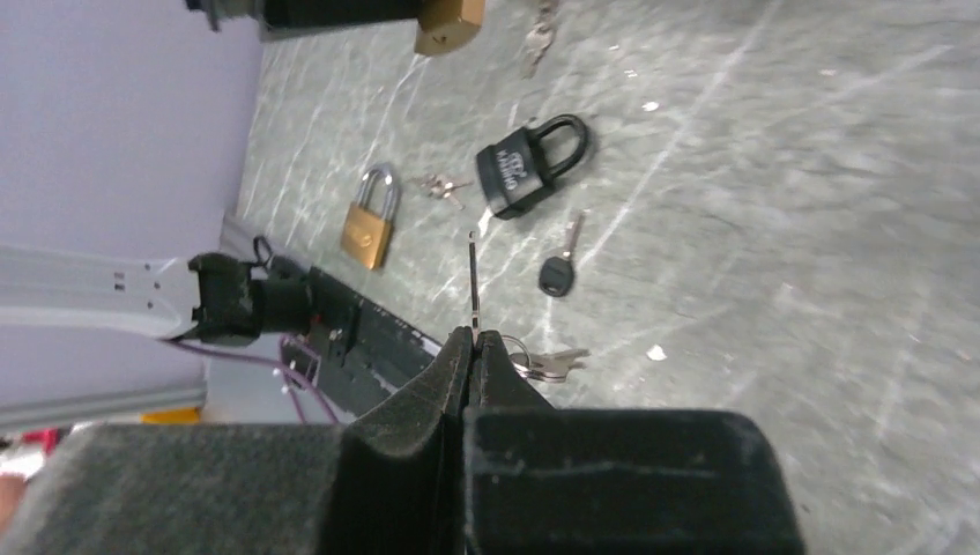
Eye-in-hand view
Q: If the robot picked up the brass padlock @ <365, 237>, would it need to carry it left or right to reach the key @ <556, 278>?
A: right
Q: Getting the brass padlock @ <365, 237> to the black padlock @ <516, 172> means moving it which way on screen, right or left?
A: right
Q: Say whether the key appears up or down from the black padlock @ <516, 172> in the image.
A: down
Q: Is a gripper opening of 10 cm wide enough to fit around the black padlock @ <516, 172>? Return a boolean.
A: True
